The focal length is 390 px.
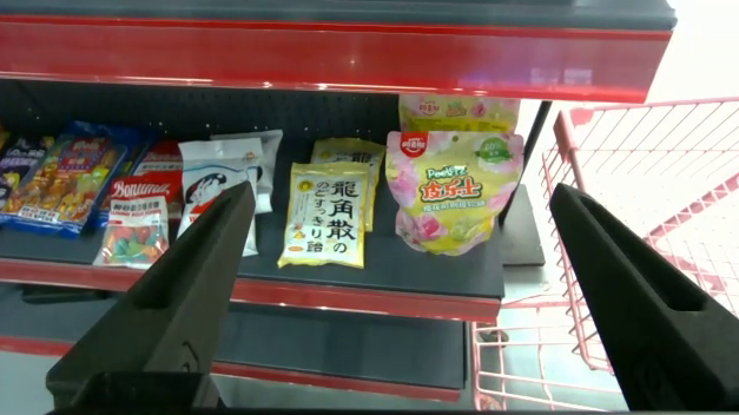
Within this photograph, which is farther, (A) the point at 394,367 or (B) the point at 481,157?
(A) the point at 394,367

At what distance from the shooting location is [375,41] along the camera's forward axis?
0.760 feet

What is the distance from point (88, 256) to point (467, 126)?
0.630 m

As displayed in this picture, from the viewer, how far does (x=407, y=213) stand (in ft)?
1.852

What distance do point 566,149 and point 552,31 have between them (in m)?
0.270

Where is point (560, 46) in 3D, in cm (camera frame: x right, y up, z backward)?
(11.3, 9.5, -22.7)

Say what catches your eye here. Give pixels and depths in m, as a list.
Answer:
- yellow bag (325,215): 0.624 m

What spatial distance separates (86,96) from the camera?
0.716 m

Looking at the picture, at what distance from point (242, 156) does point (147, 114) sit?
0.238m

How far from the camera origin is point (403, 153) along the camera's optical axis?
1.629 ft

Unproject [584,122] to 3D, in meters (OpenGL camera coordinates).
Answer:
(0.271, 0.108, -0.487)

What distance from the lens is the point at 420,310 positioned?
59.3cm

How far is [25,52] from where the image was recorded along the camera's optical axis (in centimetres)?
25.8

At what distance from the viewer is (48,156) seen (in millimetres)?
703

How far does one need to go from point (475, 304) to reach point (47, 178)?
760 millimetres

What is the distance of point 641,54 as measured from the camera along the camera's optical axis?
225 millimetres

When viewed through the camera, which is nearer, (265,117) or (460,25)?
(460,25)

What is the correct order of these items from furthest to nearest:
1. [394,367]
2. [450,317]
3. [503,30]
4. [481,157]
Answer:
[394,367] > [450,317] > [481,157] > [503,30]
